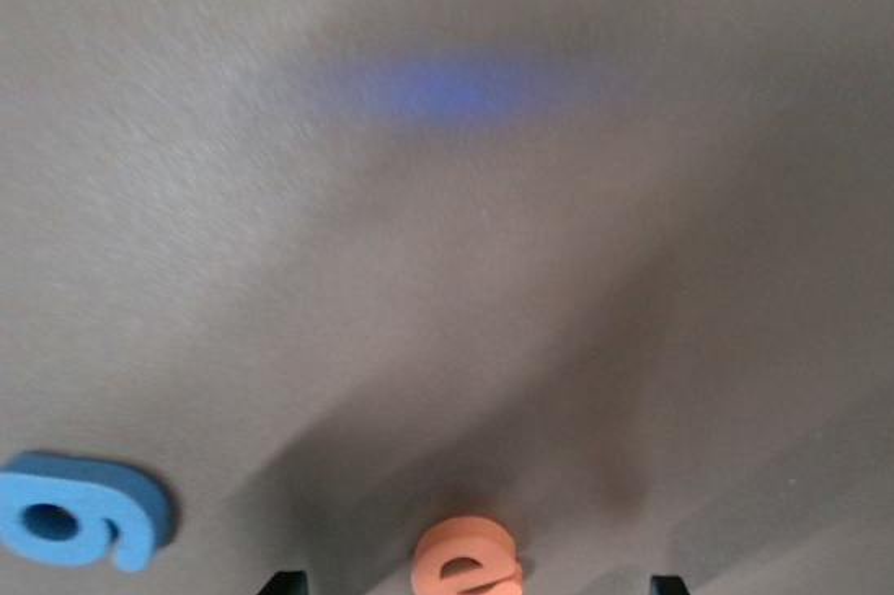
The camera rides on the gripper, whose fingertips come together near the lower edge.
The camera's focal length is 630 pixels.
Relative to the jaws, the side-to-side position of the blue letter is 8.6 centimeters to the left.
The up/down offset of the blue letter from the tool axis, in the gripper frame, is 2.6 centimeters up.
